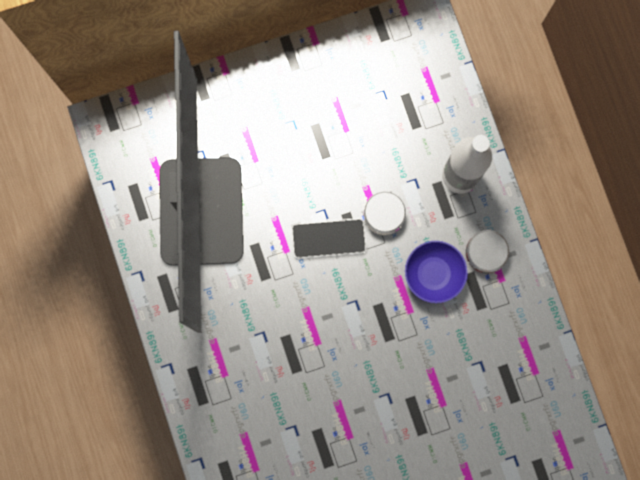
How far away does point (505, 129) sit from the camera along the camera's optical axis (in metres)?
3.06

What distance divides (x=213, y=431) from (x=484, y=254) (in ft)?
2.12

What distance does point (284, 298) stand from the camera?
235.1 cm

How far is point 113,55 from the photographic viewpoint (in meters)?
2.38

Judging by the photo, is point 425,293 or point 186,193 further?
point 425,293

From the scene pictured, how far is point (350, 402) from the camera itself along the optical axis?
2323 millimetres

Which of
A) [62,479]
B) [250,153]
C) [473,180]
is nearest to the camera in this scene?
[473,180]

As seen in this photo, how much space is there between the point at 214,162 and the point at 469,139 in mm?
534

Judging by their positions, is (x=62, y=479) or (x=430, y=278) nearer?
(x=430, y=278)

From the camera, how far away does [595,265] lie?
301.4 centimetres

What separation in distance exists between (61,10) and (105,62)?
13.44 inches

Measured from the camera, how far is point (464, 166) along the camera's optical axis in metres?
2.18

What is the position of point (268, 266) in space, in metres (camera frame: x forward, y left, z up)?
(2.360, 0.105, -0.054)

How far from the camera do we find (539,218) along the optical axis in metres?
3.03

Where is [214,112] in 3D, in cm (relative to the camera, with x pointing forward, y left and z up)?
(240.3, 21.8, 26.4)

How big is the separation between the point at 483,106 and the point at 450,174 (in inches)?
8.37

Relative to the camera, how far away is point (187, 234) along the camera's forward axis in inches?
80.59

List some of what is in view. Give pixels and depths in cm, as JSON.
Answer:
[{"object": "bowl", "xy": [436, 271], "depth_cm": 235.5}]
